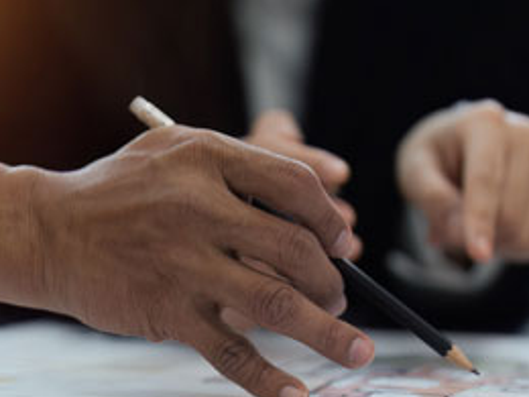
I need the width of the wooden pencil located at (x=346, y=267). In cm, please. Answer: 0.7
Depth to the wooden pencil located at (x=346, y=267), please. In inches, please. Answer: 23.8
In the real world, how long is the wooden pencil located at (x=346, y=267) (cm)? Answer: 17.5
